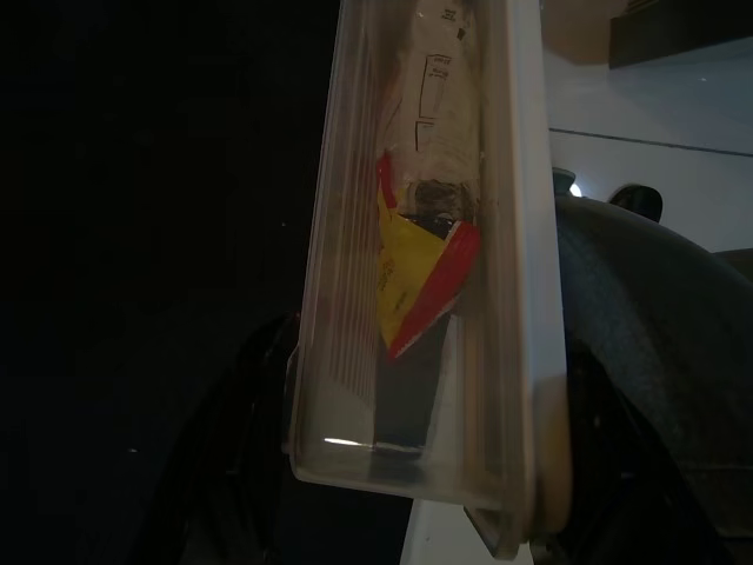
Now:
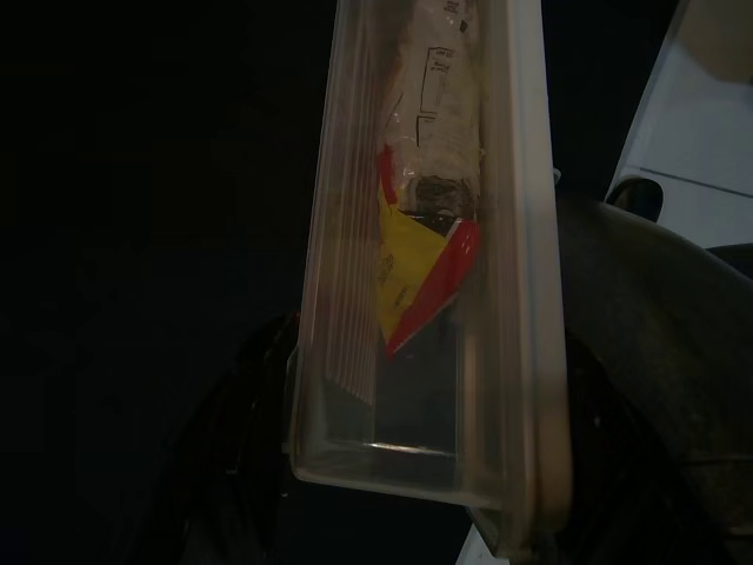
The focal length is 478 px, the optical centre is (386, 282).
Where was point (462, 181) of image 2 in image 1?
moved
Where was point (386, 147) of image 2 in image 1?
moved
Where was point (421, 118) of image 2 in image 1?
moved
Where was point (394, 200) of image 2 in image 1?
moved
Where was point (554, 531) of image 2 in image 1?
on the gripper
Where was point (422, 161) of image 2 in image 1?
moved
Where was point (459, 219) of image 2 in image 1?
moved
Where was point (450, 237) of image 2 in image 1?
moved
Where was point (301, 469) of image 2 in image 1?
on the gripper
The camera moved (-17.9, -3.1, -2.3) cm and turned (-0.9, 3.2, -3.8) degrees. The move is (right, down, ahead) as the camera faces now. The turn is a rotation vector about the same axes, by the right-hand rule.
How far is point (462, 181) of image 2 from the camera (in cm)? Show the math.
In image 1: it moved, so can't triangulate
Depth: about 13.6 cm
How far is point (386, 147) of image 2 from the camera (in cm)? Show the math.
In image 1: it moved, so can't triangulate
Depth: about 14.1 cm
